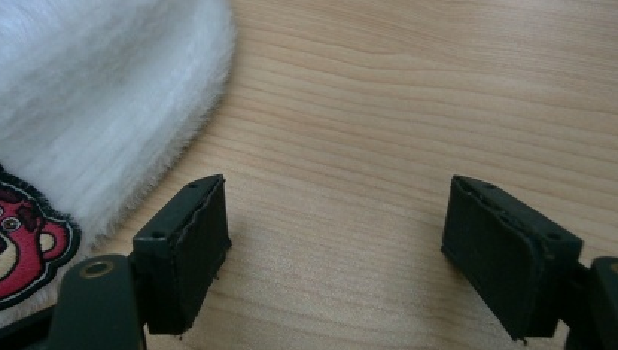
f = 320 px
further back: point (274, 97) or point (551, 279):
point (274, 97)
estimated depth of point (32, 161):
0.112 meters
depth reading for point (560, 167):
0.119 meters
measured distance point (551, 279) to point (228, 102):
0.118 meters
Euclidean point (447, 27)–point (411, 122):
0.064 meters
